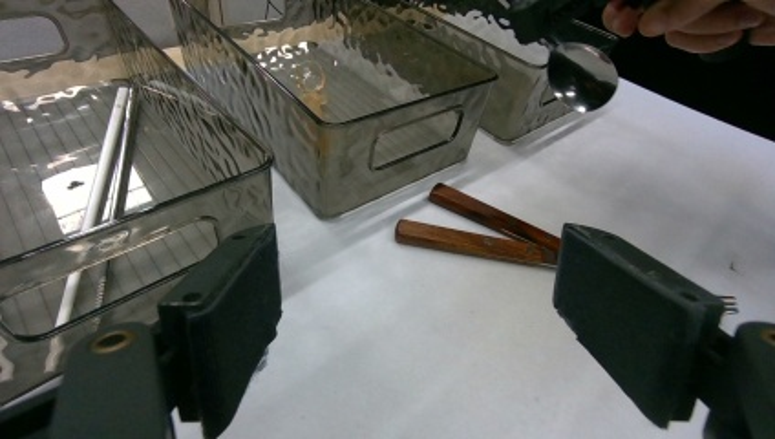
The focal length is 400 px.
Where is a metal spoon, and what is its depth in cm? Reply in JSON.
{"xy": [582, 74], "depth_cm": 24.0}
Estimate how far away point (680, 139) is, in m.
0.430
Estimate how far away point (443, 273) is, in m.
0.253
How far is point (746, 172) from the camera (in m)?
0.400
